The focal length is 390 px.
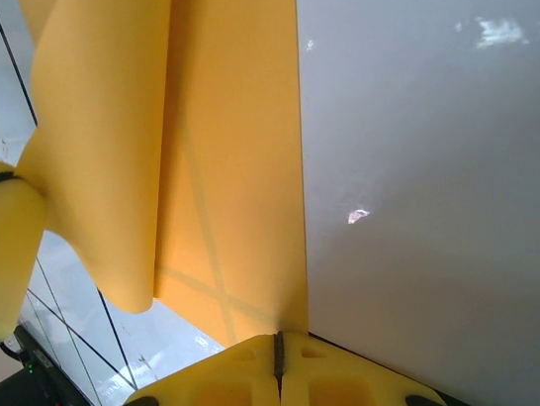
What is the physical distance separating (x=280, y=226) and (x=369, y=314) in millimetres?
24

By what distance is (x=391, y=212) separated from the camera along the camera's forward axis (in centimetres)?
6.0

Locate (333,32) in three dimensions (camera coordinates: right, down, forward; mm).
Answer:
(9, -24, 55)

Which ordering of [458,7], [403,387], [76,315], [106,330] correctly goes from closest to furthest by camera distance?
[458,7] < [403,387] < [106,330] < [76,315]

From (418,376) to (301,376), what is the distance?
0.02 meters

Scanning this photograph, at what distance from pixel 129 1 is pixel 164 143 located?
0.04 meters

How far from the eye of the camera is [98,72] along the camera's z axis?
0.243ft

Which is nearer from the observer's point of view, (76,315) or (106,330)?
(106,330)

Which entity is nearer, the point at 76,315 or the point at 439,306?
the point at 439,306

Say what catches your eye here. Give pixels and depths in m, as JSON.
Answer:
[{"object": "paper", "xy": [224, 119], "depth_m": 0.078}]

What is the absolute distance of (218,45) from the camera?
7.2 centimetres

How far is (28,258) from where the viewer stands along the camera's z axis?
0.10m

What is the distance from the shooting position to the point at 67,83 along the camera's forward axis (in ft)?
0.25

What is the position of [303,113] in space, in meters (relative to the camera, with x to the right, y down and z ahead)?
(0.005, -0.015, 0.064)

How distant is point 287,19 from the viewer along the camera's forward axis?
0.06 m

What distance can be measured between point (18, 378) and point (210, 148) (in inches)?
17.41

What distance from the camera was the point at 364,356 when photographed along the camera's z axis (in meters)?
0.08

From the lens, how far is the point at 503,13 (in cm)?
4.1
